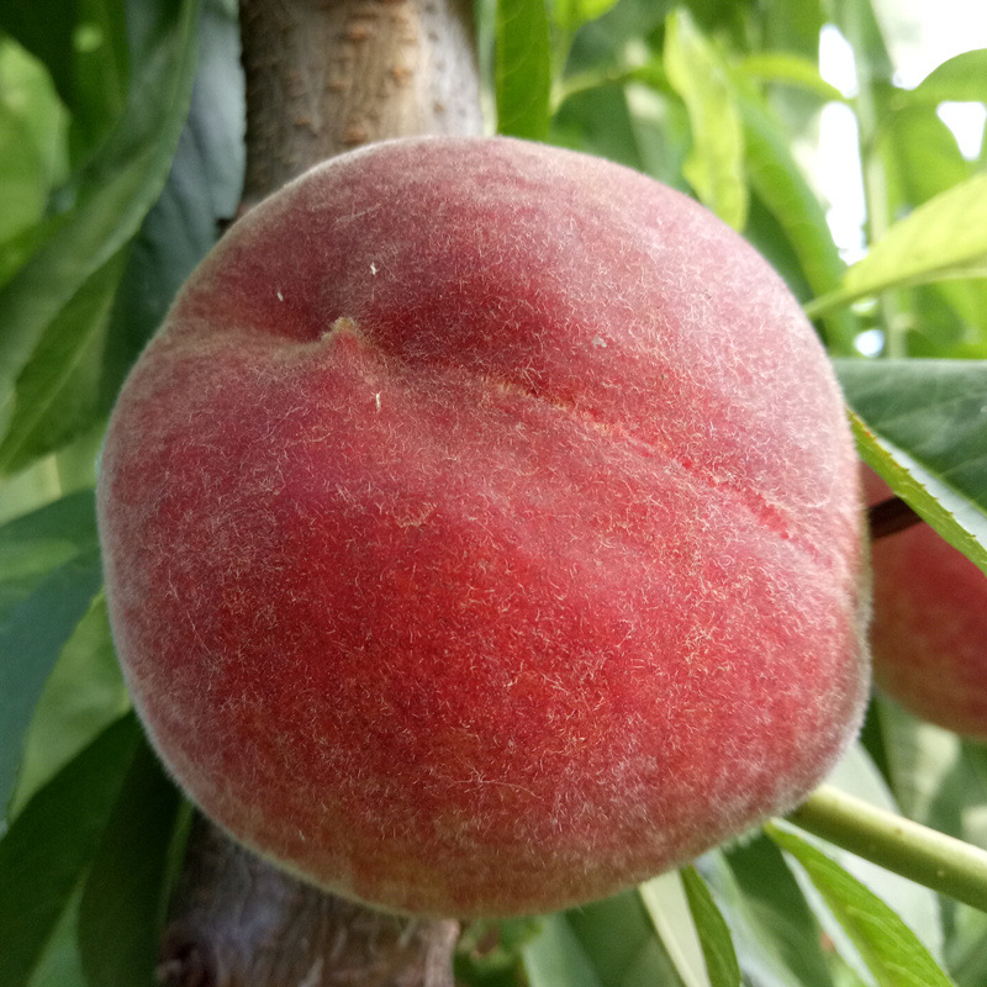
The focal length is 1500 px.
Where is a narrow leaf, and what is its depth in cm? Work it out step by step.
Position in the image: (707, 120)
Opposite edges: (680, 11), (737, 228)
Size in the image = sqrt((737 - 680)^2 + (228 - 11)^2) = 224 px
True size ≈ 4.8 cm
Depth = focal length * true size / size in the image = 1500 * 4.8 / 224 = 32.1 cm
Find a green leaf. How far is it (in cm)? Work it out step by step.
Position in the image: (796, 211)
Opposite edges: (742, 90), (853, 352)
Size in the image = sqrt((853 - 742)^2 + (352 - 90)^2) = 285 px
True size ≈ 6.8 cm
Depth = focal length * true size / size in the image = 1500 * 6.8 / 285 = 35.8 cm
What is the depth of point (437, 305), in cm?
23.6
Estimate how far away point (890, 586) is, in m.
0.329
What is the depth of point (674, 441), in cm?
22.9
